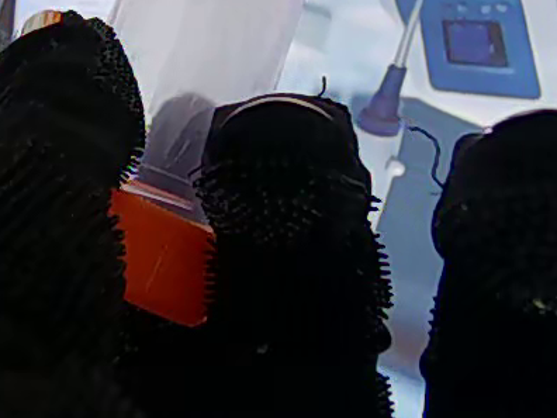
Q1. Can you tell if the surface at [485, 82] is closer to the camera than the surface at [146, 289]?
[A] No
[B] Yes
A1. [A] No

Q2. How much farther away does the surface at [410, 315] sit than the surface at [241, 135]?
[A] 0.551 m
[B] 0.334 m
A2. [A] 0.551 m

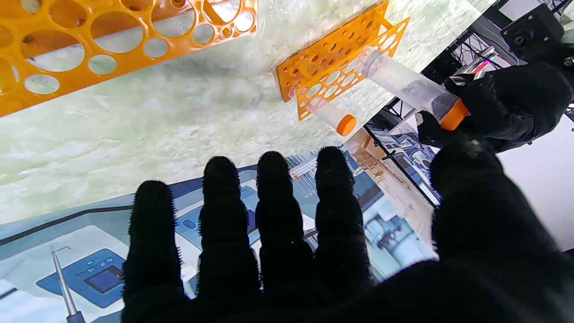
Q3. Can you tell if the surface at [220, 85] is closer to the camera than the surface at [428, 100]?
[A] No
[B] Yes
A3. [A] No

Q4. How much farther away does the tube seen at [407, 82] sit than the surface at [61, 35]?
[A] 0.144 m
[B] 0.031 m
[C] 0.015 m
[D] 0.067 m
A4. [D] 0.067 m

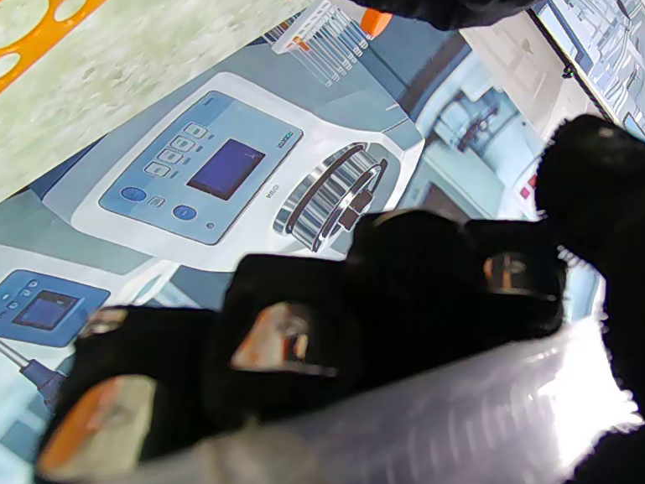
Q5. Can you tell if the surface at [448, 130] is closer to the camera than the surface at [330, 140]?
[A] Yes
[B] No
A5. [B] No

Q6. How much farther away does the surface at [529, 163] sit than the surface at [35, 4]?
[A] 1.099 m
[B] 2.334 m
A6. [A] 1.099 m

